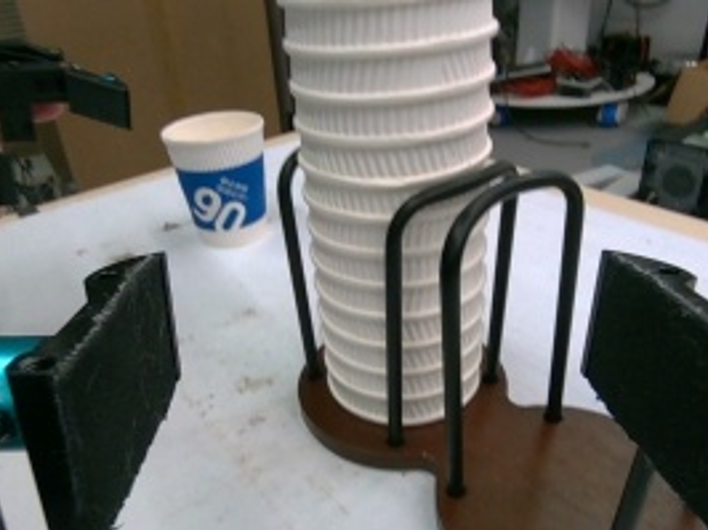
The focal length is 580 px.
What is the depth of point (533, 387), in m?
0.303
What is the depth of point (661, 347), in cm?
9.1
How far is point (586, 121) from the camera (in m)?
2.818
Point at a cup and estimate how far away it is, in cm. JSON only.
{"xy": [211, 153], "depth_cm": 42.7}
